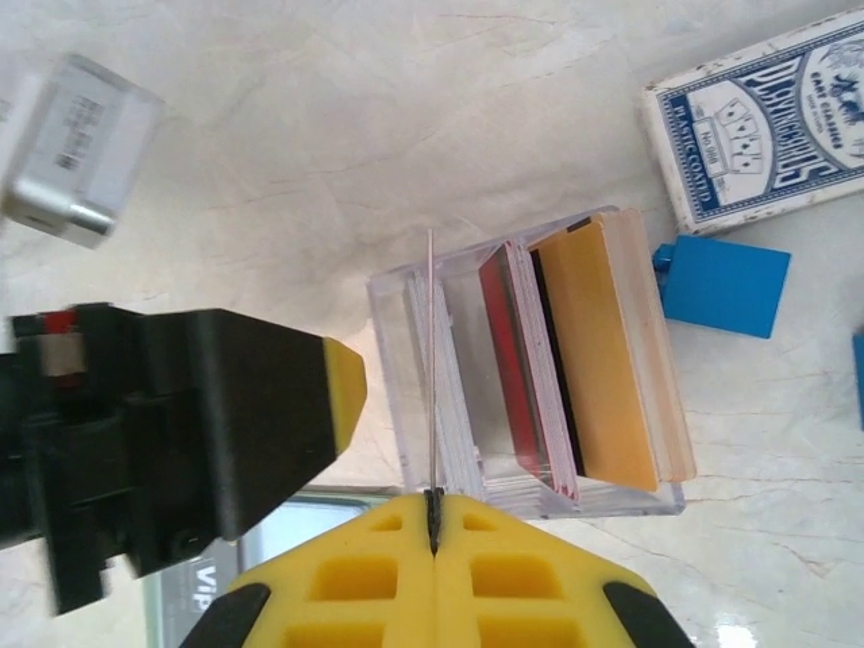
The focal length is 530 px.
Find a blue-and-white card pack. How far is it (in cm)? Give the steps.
Position in the image: (758, 131)
Endpoints: (749, 48), (798, 206)
Apparent size = sqrt((798 - 749)^2 + (206 - 48)^2) = 165 px
Physical size: about 6.4 cm
Depth = focal length * physical size / apparent size = 530 * 6.4 / 165 = 20.6 cm
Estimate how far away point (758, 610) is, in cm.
21.7
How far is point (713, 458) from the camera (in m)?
0.22
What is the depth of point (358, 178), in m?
0.27
